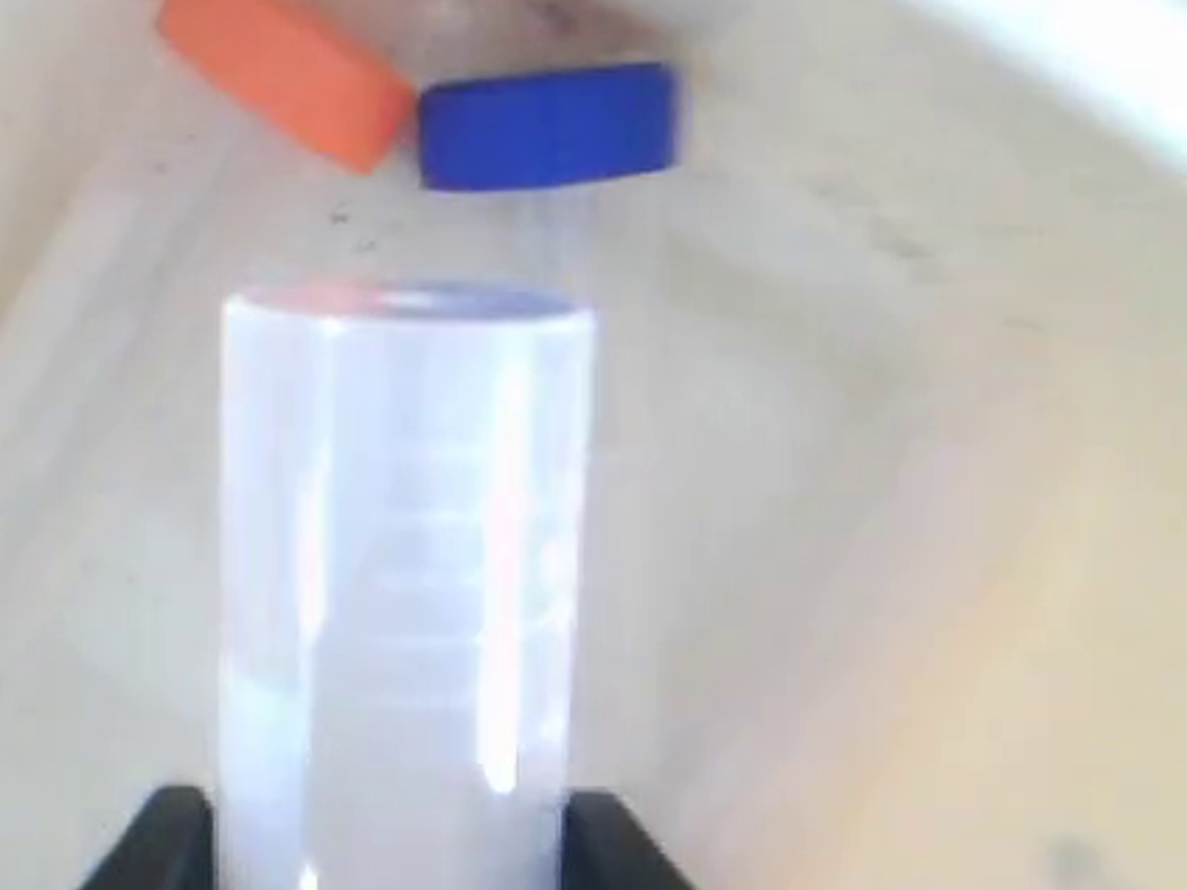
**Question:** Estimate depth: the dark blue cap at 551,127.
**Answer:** 17.2 centimetres

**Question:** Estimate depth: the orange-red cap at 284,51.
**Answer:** 16.7 centimetres

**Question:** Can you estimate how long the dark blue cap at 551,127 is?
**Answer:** 3.4 centimetres

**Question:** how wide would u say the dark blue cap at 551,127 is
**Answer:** 1.4 centimetres

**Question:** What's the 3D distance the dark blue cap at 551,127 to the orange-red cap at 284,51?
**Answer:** 3.4 centimetres

